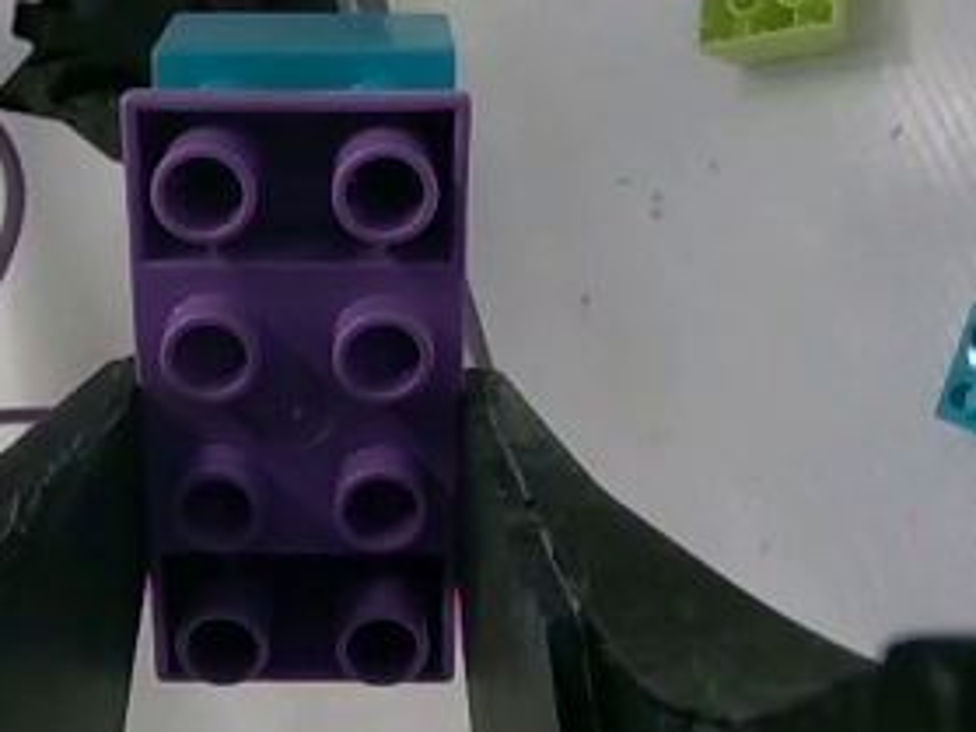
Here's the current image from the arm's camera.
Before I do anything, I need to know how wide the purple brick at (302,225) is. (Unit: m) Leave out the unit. 0.031
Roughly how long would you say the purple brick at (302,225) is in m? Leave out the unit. 0.060
